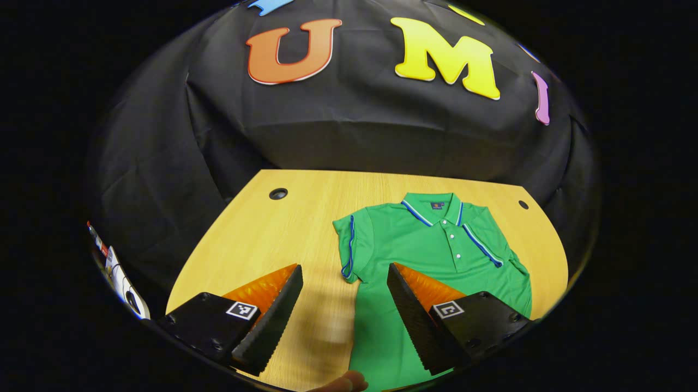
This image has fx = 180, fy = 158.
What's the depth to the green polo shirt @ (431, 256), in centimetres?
About 27.7 centimetres
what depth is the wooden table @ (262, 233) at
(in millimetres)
About 326 millimetres
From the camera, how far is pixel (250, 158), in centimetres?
About 53.2 centimetres
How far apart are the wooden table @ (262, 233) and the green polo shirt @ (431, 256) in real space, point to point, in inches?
About 13.2 inches
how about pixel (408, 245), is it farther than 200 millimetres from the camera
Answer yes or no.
Yes
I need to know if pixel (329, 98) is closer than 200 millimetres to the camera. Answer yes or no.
No
